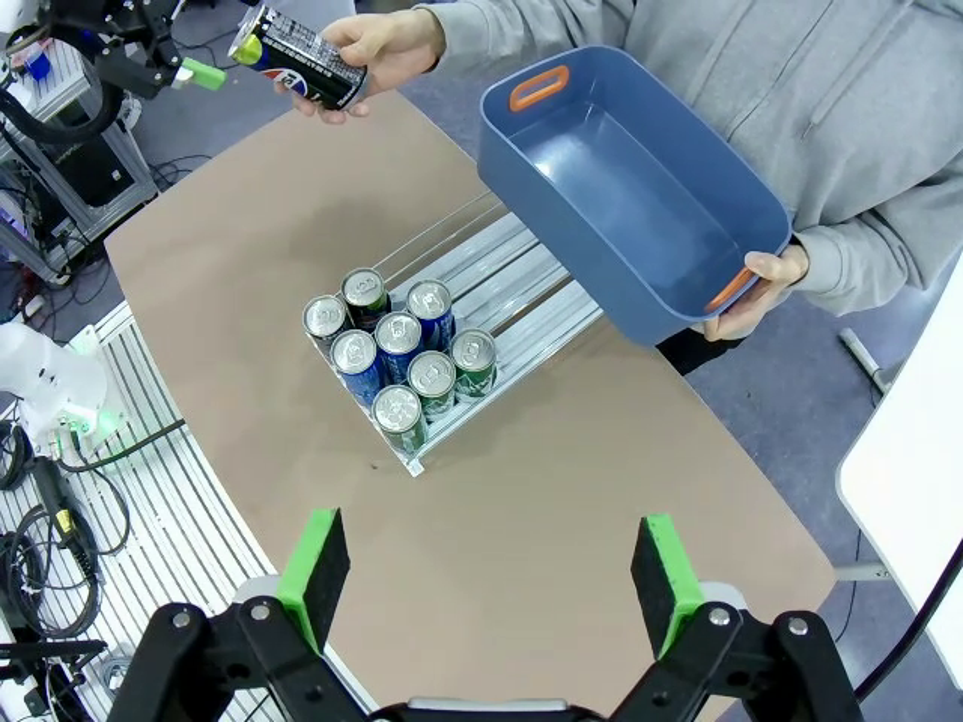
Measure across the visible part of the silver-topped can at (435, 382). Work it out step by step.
Real size ~ 4.5 cm
Edges: (418, 391), (455, 373)
Size in pixels = sqrt((455 - 418)**2 + (391 - 373)**2) = 41 px
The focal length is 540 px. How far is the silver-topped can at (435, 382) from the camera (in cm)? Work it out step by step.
Depth = focal length * real size / size in pixels = 540 * 4.5 / 41 = 59.3 cm
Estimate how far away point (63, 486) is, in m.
0.766
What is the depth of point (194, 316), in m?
0.742
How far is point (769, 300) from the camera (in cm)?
45.4
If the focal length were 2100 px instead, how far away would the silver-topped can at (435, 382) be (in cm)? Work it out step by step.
Depth = focal length * real size / size in pixels = 2100 * 4.5 / 41 = 230.5 cm
